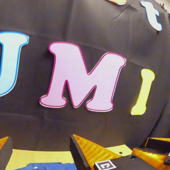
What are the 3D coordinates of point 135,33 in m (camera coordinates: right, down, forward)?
(0.312, -0.317, 0.648)

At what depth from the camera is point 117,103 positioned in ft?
2.172

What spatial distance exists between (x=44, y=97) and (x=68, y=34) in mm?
313

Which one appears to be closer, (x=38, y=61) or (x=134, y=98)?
(x=38, y=61)

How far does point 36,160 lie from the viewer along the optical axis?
526mm

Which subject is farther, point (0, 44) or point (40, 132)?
point (40, 132)

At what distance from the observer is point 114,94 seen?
0.642m

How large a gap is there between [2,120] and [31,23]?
0.499 meters

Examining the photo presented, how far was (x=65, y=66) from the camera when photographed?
1.680ft

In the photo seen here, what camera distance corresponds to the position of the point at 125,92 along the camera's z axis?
67.3 cm

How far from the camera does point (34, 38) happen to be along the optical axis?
1.466 feet

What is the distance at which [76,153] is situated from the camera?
0.103 m

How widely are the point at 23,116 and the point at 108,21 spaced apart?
0.652m

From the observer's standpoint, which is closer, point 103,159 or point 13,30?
point 103,159

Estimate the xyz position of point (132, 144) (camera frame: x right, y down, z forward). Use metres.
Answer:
(0.401, 0.479, 0.843)

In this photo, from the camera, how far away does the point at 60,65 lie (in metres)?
0.503

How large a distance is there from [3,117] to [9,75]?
0.219 metres
